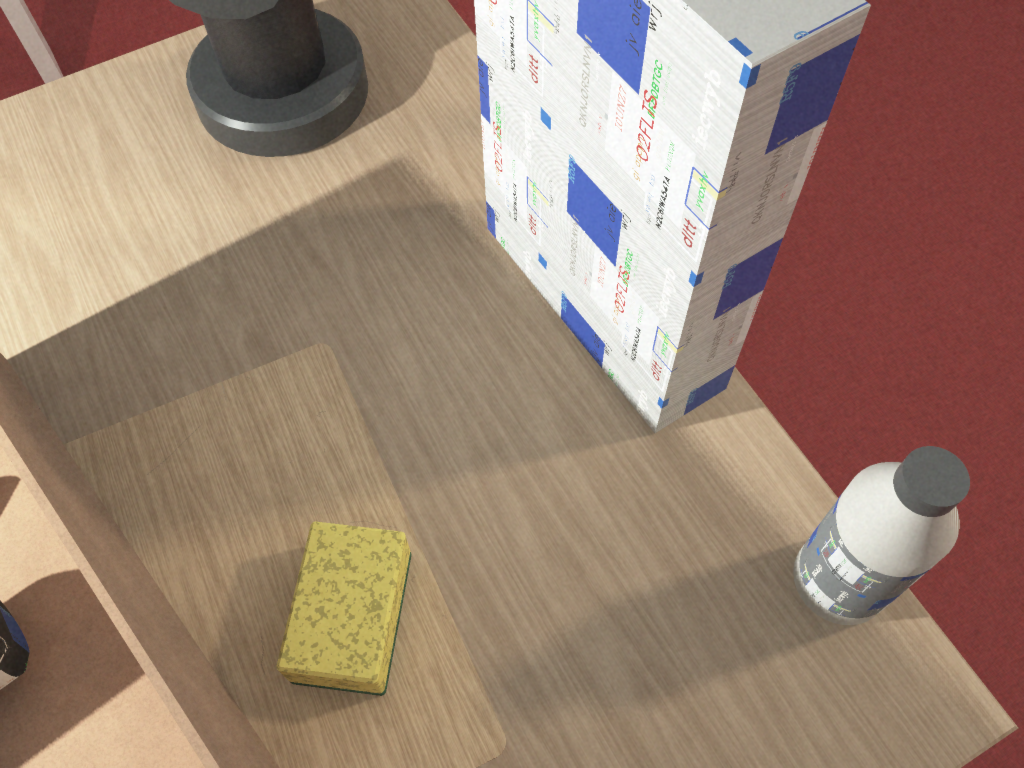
Depth estimate for the sponge at (346, 609), please. In centimeters, please.
53 cm

Depth estimate for the spot at pixel (382, 192), please. In centimeters, please.
72 cm

Depth estimate for the bottle at (882, 535), please. In centimeters, please.
46 cm

Depth estimate for the box at (655, 168), please. In centimeters, please.
45 cm

Depth estimate for the spot at pixel (73, 495), please. In centimeters, please.
50 cm

Depth estimate for the spot at pixel (726, 377), please. In centimeters, please.
62 cm

The spot at pixel (16, 391) nearer to the lens than the spot at pixel (836, 477)? True or false?
true

How far away from the viewer does the spot at pixel (28, 506) sit in centimeters?
60 cm

